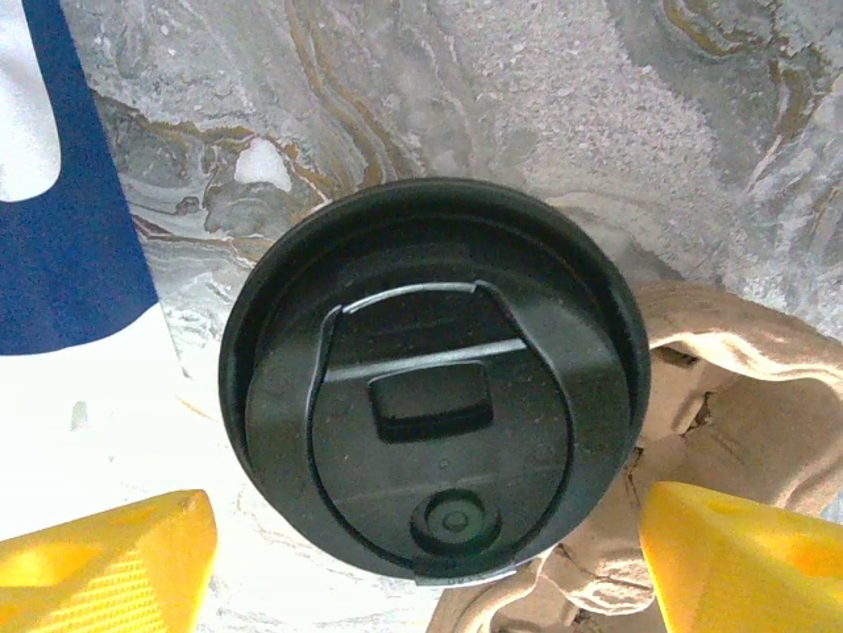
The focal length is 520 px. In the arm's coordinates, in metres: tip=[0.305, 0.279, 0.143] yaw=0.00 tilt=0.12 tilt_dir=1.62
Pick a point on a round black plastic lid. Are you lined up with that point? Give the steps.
Round black plastic lid: pixel (493, 438)
Spot straight below the gripper: (428, 486)
Offset right in the picture: about 0.013 m
Offset up in the picture: about 0.011 m
Picture right, in the arm's axes = (cos(yaw), sin(yaw)) = (cos(0.00), sin(0.00)) = (1.000, 0.000)
Picture up, in the arm's axes = (-sin(yaw), cos(yaw)) = (0.000, 1.000)
Move = offset right * picture right + offset up * picture up = 0.013 * (1.000, 0.000) + 0.011 * (0.000, 1.000) = (0.013, 0.011) m
Target = tip + move = (0.305, 0.279) + (0.013, 0.011) = (0.318, 0.290) m
Length of the move = sqrt(0.013^2 + 0.011^2) = 0.017 m
Lined up (within 0.02 m)? 0.017 < 0.02, so yes
